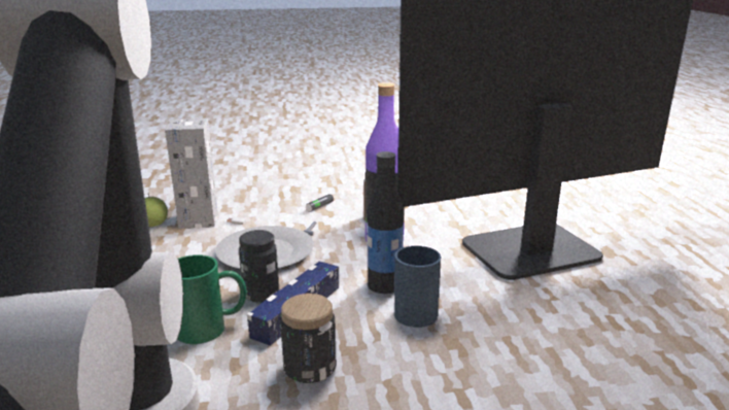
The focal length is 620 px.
farther object (the box at pixel (192, 172) | the jar at pixel (308, 338)) = box
point (247, 257) or point (667, 168) farther away = point (667, 168)
the mug at pixel (204, 299) to the box at pixel (192, 172) straight line (centimeters) = 40.6
estimated depth of the mug at pixel (204, 299) (centimeters) = 86.9
camera range to point (302, 251) (centimeters) = 113.1
estimated depth of point (48, 338) (centimeters) = 35.4
distance point (418, 326) to point (667, 168) (centimeters) = 98.3
